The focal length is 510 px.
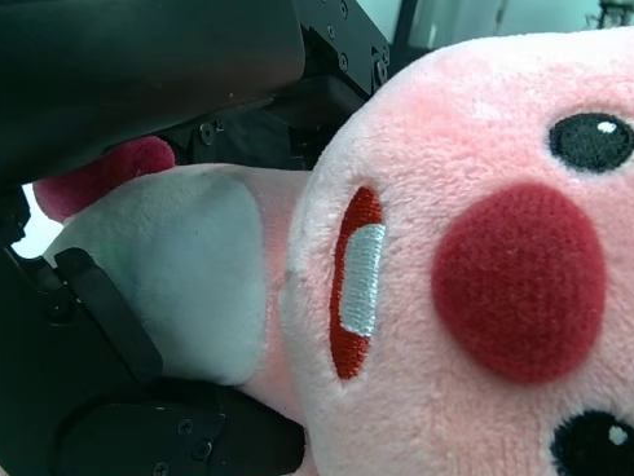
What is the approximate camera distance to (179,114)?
74 mm

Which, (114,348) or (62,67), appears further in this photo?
(114,348)

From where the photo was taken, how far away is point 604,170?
0.06 metres

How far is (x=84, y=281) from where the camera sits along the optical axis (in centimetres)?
7.9

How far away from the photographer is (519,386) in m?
0.06

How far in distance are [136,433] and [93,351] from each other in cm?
1.6

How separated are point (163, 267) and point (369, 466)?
4.8cm

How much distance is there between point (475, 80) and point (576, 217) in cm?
2.5

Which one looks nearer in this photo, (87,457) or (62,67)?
(62,67)

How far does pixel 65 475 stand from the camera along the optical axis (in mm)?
83

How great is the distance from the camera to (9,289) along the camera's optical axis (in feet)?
0.24

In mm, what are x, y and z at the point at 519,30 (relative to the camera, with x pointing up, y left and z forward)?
(727, -708, 1760)

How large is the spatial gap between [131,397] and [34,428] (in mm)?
15

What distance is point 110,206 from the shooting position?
9.6 centimetres

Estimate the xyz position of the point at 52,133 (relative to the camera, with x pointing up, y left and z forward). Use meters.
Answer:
(0.013, 0.033, 0.063)

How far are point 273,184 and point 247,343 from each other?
29 millimetres

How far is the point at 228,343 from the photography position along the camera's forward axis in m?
0.09

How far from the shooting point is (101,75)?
0.06 m

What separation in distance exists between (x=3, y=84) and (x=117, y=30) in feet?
0.05

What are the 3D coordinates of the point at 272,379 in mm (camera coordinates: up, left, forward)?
(-25, 8, 92)
